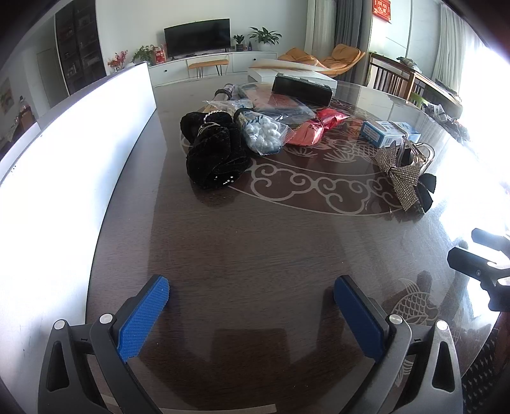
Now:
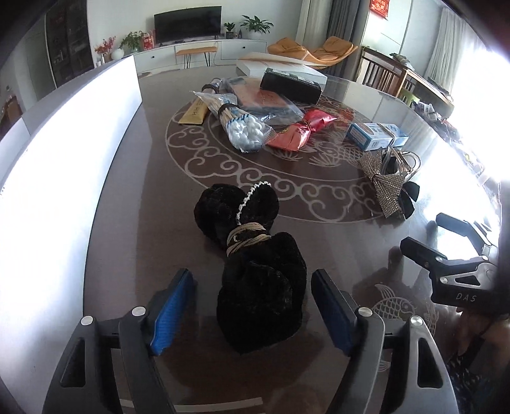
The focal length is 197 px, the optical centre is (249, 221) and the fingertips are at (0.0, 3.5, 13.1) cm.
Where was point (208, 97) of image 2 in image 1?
[222, 104]
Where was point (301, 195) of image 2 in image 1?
[317, 189]
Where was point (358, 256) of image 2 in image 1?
[379, 249]
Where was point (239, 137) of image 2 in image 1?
[256, 140]
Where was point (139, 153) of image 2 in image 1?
[154, 153]
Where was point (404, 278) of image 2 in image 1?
[427, 271]
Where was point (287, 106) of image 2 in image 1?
[299, 107]
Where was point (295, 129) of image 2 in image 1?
[308, 126]
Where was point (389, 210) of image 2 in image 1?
[408, 202]
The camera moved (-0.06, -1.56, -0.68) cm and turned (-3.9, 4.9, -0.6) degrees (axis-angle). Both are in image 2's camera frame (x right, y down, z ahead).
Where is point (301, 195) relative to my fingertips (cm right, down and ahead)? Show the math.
Same point in image 1: (317, 189)
Lens distortion: too large to triangulate
Depth by eye ≈ 17.2 cm
Right of the camera = (x − centre x) × depth ÷ focal length = (301 − 249) × 17.2 ÷ 197 = 4.5 cm
Down from the camera = (y − centre y) × depth ÷ focal length = (195 − 221) × 17.2 ÷ 197 = -2.3 cm
From the fingertips = (right, down, depth) − fingertips = (4.5, -2.3, 17.2) − (0.0, 3.5, 13.1) = (4.5, -5.8, 4.1) cm
Between the fingers? no
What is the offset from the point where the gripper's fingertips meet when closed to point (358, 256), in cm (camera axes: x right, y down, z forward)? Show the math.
Same point in image 1: (379, 249)
Lens distortion: large, but it mostly cancels out here
Without the rotation = (379, 249) rotated by (3.9, -4.9, 0.6) degrees = (355, 236)
Shift in y = 236 − 256 = -20 px
Pixels from centre = 236 − 221 = 15 px
Depth = (focal length × move down − pixels from centre × move ahead) ÷ shift = (197 × (-1.56) − 15 × (-0.68)) ÷ (-20) = (-307.32 − (-10.2)) ÷ (-20) = -297.12 ÷ (-20) = 14.9 cm
Right of the camera ≈ 9.4 cm
Down from the camera ≈ 3.0 cm
From the fingertips = (right, down, depth) − fingertips = (9.4, 3.0, 14.9) − (0.0, 3.5, 13.1) = (9.4, -0.5, 1.8) cm
Between the fingers? no
